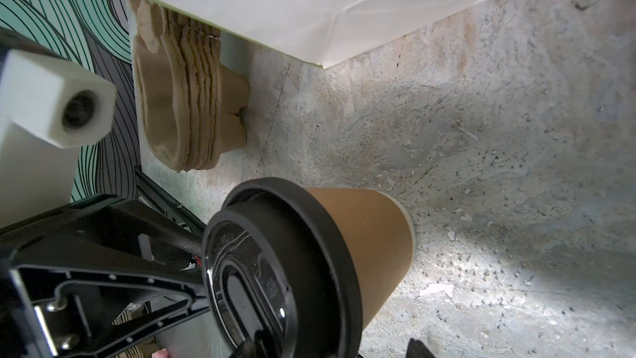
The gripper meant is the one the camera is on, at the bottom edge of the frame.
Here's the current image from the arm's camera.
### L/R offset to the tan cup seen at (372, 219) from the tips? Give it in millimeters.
23 mm right

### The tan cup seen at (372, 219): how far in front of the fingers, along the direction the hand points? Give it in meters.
0.048 m

